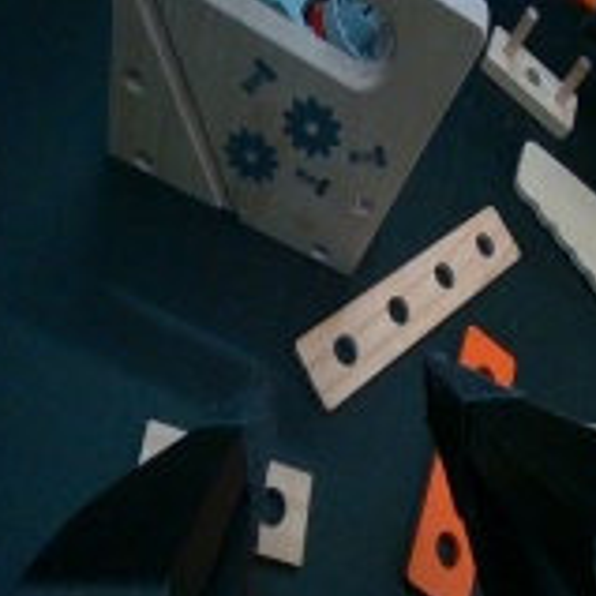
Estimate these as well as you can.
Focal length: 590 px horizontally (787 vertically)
<question>camera to the wooden toolbox at 271,24 longer than camera to the small square block at 279,504?</question>
<answer>Nope.</answer>
<question>Is the surface at 103,249 set back farther from the camera than the surface at 560,84?</question>
<answer>Nope.</answer>
<question>Which would the camera see as farther away: the surface at 406,354 or the surface at 148,99?</question>
<answer>The surface at 406,354 is deeper.</answer>
<question>In the actual world, the surface at 148,99 is how far from the small square block at 279,504 (cm)?</question>
<answer>approx 11.5 cm</answer>
